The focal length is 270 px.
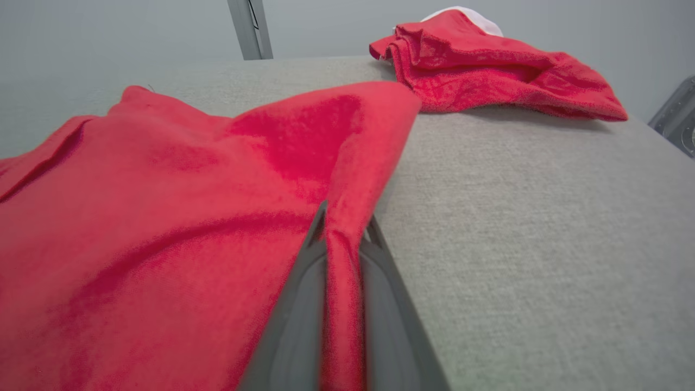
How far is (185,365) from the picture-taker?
0.275ft

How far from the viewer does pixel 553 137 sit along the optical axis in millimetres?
184

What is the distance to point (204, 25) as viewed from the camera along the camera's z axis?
52.7 cm

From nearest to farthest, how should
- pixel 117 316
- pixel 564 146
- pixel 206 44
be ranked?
1. pixel 117 316
2. pixel 564 146
3. pixel 206 44

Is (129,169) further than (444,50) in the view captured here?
No

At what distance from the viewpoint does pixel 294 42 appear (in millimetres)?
559

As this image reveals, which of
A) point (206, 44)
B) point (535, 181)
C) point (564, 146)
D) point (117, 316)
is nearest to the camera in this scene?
point (117, 316)

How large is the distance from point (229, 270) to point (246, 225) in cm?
2.0

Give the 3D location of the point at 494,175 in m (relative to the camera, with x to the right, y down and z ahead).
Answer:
(0.088, -0.009, 0.157)

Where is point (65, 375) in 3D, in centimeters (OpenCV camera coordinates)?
(-9.5, 6.3, 8.3)

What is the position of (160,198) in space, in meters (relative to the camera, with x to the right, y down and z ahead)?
(-0.084, 0.003, 0.119)

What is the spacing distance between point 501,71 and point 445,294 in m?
0.168

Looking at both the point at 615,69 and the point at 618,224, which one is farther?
the point at 615,69

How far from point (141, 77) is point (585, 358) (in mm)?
388

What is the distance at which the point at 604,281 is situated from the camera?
0.113m

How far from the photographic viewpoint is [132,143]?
14.0 cm

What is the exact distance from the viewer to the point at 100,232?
0.110m

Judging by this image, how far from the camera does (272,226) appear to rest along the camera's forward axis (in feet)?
0.383

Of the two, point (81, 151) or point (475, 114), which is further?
point (475, 114)

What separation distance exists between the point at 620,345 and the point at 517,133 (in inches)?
5.37

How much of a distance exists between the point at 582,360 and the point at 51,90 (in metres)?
0.977

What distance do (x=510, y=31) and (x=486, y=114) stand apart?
502 mm

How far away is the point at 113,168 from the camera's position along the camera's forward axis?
0.439 feet
